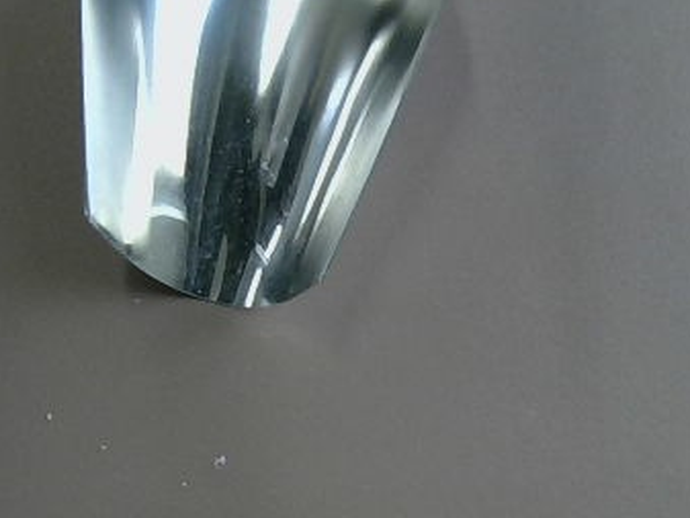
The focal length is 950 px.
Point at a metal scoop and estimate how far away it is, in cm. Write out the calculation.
Location: (254, 35)
Opposite edges: (84, 109), (394, 109)
Apparent size = 394 - 84 = 310 px
Physical size: about 8.3 cm
Depth = focal length * physical size / apparent size = 950 * 8.3 / 310 = 25.4 cm
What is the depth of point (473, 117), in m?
0.279
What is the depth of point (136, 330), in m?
0.284
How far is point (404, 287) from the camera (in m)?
0.281
